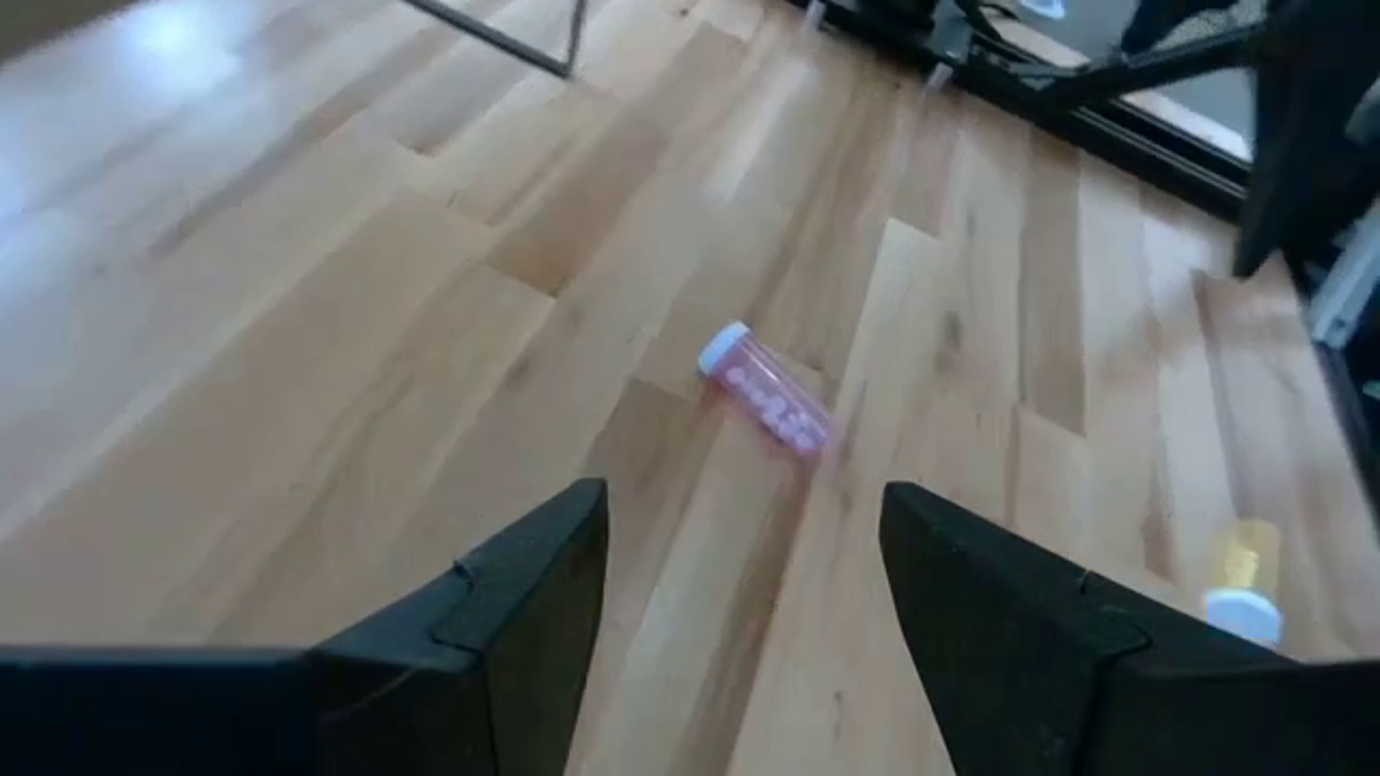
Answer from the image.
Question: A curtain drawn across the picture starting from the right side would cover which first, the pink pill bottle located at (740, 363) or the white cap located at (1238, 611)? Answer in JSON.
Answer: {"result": "the white cap"}

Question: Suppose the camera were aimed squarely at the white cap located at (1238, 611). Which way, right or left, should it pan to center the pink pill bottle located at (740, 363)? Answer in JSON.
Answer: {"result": "left"}

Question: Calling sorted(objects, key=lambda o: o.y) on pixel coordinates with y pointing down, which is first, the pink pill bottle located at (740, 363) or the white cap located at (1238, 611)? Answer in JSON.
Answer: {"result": "the pink pill bottle"}

